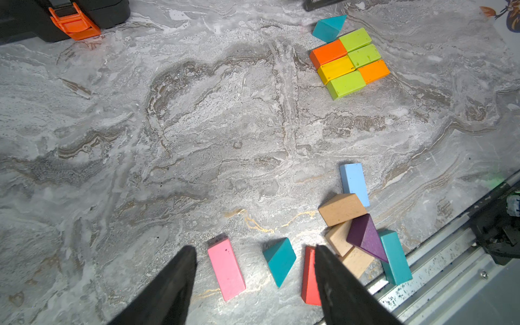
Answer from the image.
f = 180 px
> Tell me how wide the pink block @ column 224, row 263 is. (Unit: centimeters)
~2.9 centimeters
